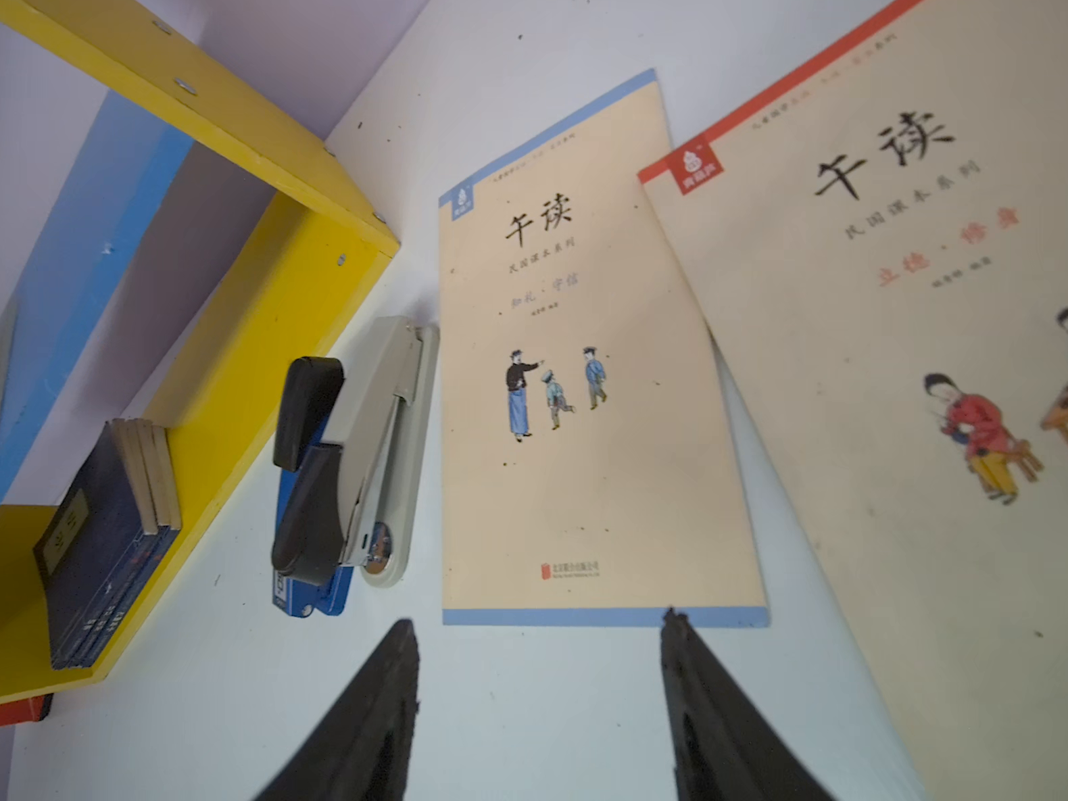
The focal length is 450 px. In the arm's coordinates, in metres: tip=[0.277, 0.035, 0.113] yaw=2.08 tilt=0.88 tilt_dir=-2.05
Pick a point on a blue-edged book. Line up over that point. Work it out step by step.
Blue-edged book: at (599, 481)
Spot straight below the gripper: (686, 580)
Error right in the picture ≈ -0.037 m
Error up in the picture ≈ 0.037 m
Picture right, in the arm's axes = (cos(yaw), sin(yaw)) = (cos(2.08), sin(2.08)) = (-0.487, 0.873)
Picture up, in the arm's axes = (-sin(yaw), cos(yaw)) = (-0.873, -0.487)
Move = error right · picture right + error up · picture up = -0.037 · (-0.487, 0.873) + 0.037 · (-0.873, -0.487) = (-0.014, -0.050) m
Goal = tip + move = (0.277, 0.035) + (-0.014, -0.050) = (0.263, -0.015) m
Distance to move = √((-0.014)² + (-0.050)²) = 0.052 m
Lined up to begin with (within 0.02 m)? 0.052 ≥ 0.02, so no
